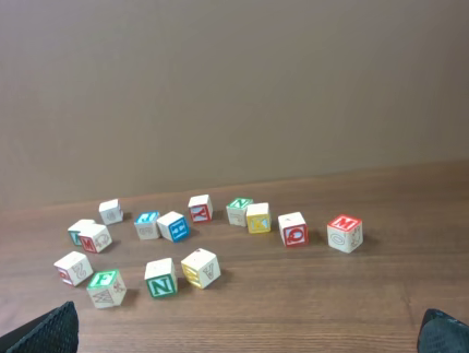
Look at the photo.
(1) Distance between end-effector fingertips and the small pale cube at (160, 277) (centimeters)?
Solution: 31.2cm.
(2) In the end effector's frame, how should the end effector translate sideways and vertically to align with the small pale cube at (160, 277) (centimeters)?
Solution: 9.7cm left, then 17.0cm down.
